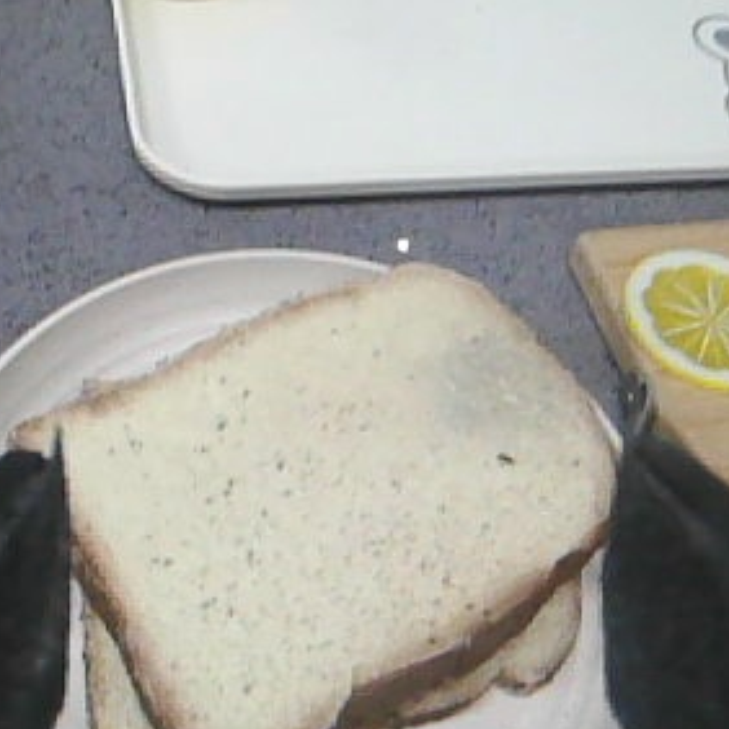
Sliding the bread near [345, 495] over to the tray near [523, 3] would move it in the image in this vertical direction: up.
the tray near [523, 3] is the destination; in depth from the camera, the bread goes farther
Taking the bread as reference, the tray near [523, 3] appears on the right side in the photo.
